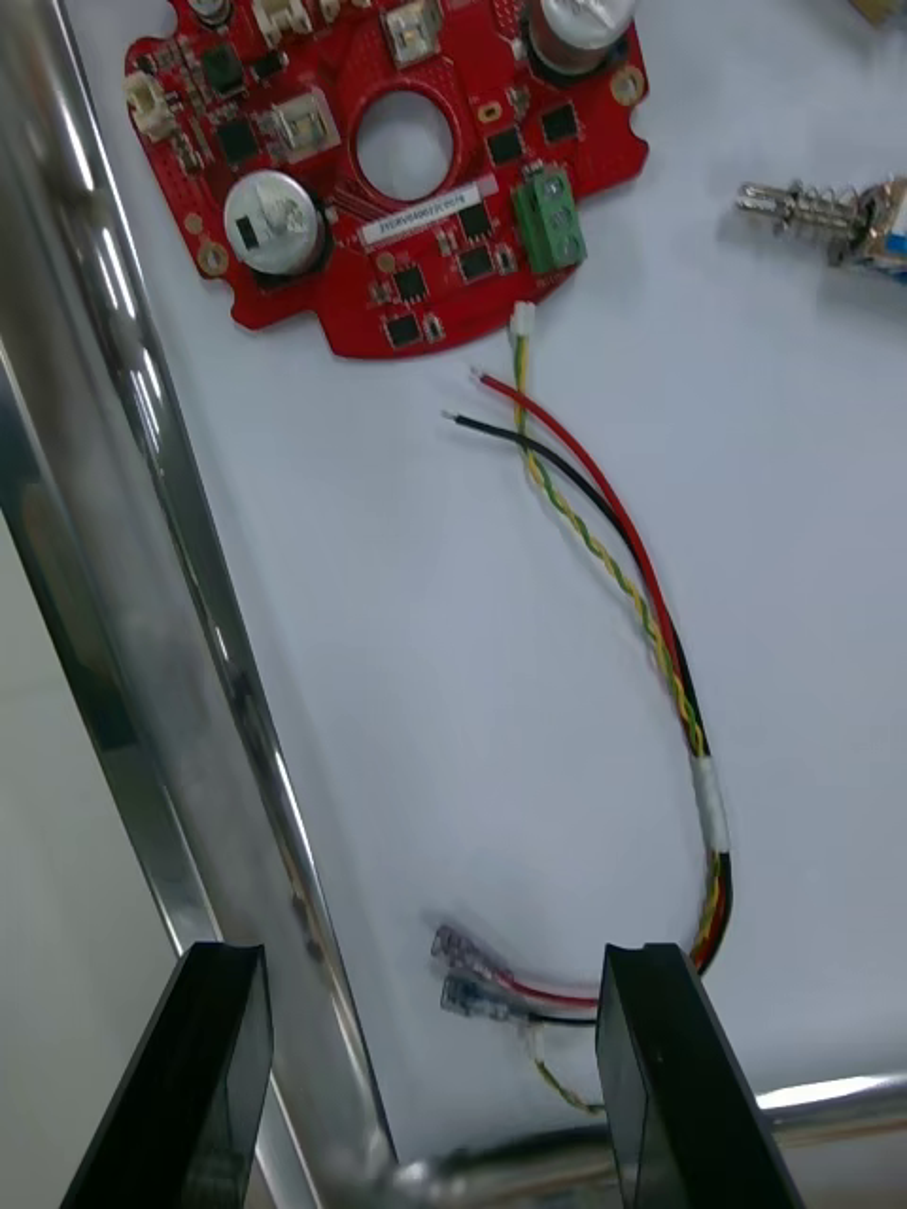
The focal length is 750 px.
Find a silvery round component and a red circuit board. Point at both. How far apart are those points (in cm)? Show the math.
Silvery round component: at (274, 223), depth ≈ 12.6 cm
Red circuit board: at (482, 72), depth ≈ 13.3 cm
Gap across the image ≈ 4.7 cm
Depth gap = 13.3 - 12.6 = 0.7 cm
Distance = √(gap across the image² + depth gap²) = √(4.7² + 0.7²) = 4.8 cm
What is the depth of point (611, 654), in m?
0.166
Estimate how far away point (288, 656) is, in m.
0.167
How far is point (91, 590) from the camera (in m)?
0.138
